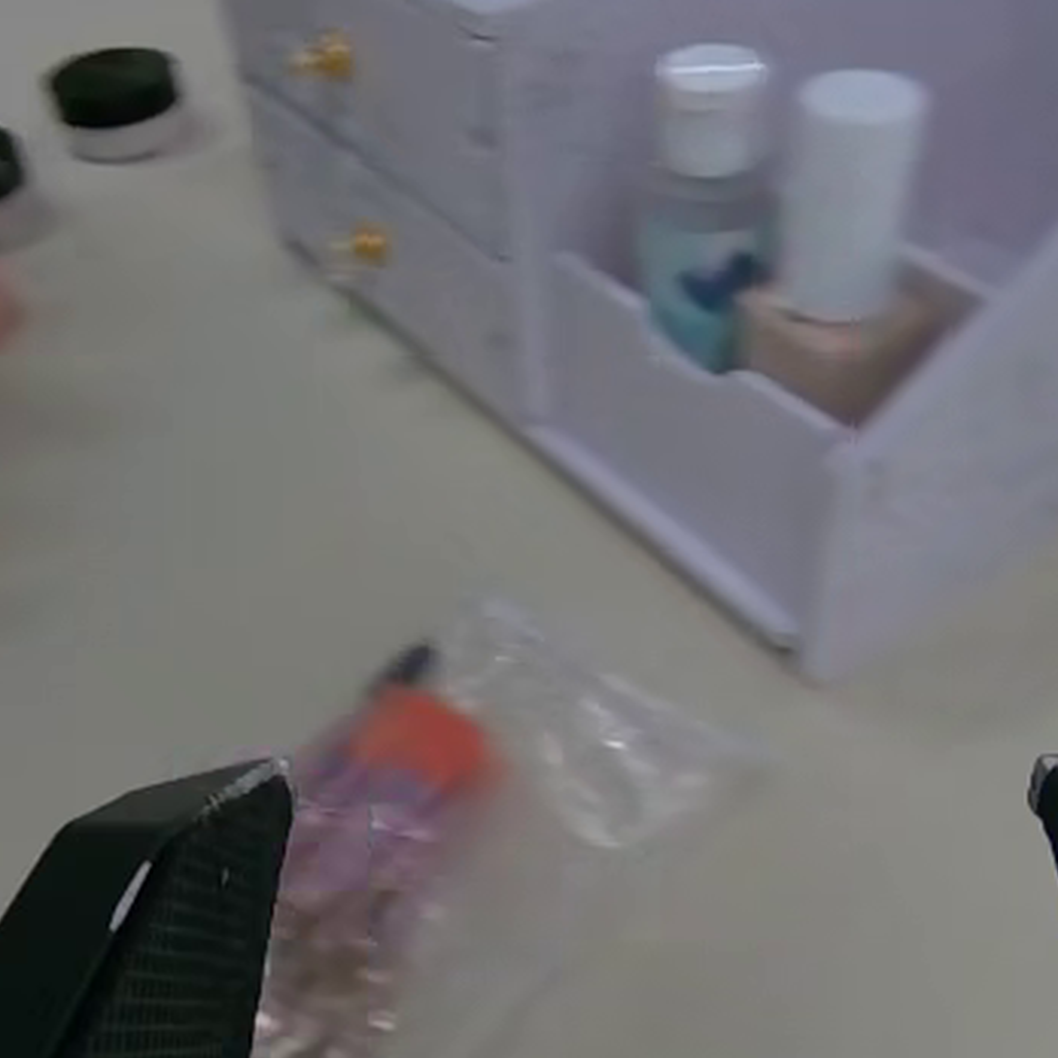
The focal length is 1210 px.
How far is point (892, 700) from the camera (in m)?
0.283
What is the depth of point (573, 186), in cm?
29.6
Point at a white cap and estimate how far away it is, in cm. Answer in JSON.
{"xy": [861, 120], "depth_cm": 22.7}
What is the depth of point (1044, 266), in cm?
23.5
